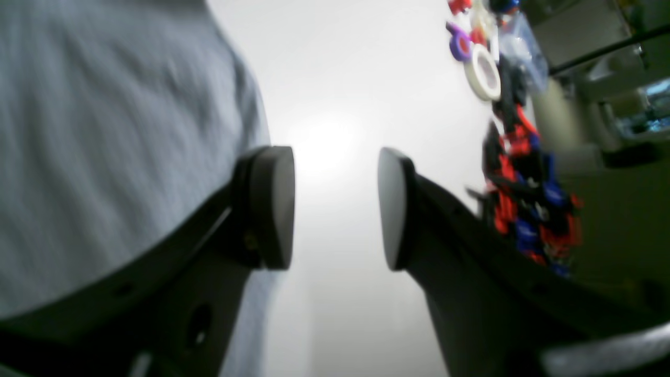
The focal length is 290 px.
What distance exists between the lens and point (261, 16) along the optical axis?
0.29m

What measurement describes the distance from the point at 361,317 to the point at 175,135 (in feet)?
0.82

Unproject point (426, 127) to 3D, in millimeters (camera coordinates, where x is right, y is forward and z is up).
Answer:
(149, 470, 101)

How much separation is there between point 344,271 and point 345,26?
31.5cm

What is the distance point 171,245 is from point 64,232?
14.8 cm

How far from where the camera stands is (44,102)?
173 mm

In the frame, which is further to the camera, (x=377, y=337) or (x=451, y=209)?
(x=377, y=337)

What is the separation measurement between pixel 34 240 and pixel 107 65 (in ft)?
0.41

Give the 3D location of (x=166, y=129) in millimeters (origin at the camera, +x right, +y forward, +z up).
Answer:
(-126, 214, 44)

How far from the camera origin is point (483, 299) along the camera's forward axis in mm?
61

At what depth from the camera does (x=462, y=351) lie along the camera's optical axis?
2.71 inches

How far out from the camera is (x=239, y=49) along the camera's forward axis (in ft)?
0.89

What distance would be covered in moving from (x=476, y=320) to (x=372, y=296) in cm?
27.7

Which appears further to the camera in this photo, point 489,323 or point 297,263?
point 297,263

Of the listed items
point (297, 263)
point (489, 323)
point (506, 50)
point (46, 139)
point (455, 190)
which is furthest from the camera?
point (506, 50)

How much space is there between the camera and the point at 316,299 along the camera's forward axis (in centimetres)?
27.8

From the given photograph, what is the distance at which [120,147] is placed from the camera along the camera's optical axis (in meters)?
0.19

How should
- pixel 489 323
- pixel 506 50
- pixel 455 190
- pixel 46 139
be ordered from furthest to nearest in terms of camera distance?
1. pixel 506 50
2. pixel 455 190
3. pixel 46 139
4. pixel 489 323

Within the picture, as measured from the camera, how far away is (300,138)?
0.30 meters

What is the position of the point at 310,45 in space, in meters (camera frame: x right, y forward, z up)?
(-0.030, 0.332, 0.166)

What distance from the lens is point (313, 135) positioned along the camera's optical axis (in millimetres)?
313

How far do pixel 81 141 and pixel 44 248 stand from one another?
0.07 m

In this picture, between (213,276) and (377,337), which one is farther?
(377,337)
